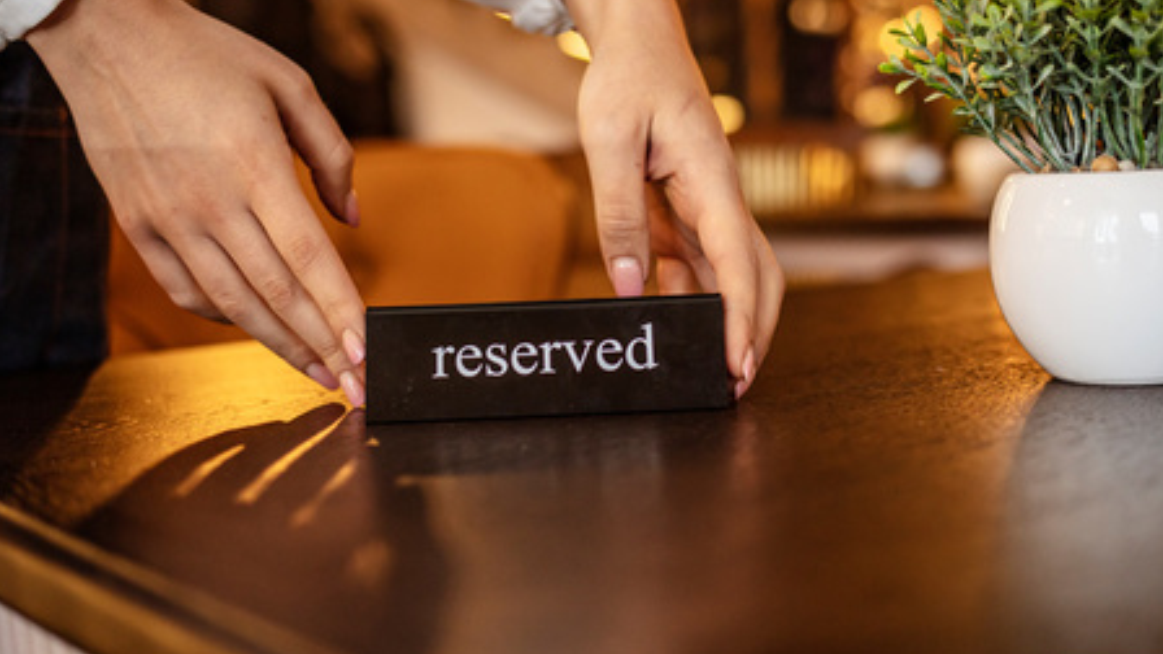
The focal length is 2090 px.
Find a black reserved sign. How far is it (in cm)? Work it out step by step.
Location: (546, 359)
Edge pixels: (369, 364), (725, 354)
Apparent size = √((725 − 369)² + (364 − 354)²) = 356 px
True size ≈ 14.5 cm
Depth = focal length × true size ÷ apparent size = 2090 × 14.5 ÷ 356 = 85.1 cm
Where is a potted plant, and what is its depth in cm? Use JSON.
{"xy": [1133, 123], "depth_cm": 87.6}
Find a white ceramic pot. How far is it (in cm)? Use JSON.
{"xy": [1130, 271], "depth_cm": 86.2}
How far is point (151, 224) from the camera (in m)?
0.88
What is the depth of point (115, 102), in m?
0.87
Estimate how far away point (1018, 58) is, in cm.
87.1
